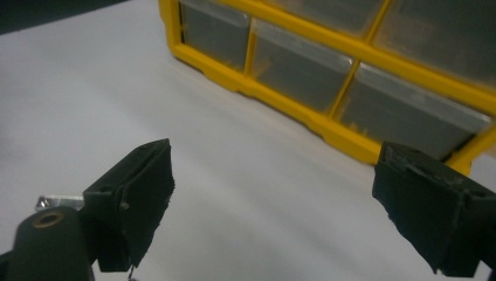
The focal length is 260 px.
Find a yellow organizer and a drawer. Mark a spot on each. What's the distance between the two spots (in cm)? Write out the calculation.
Yellow organizer: pixel (371, 67), depth ≈ 23.2 cm
Drawer: pixel (298, 67), depth ≈ 28.2 cm
Gap in the image plane ≈ 5.8 cm
Depth gap = 28.2 − 23.2 = 5.0 cm
Straight-line distance = √(gap in the image plane² + depth gap²) = √(5.8² + 5.0²) = 7.7 cm
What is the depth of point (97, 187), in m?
0.06
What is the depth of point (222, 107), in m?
0.33
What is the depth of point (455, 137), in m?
0.23
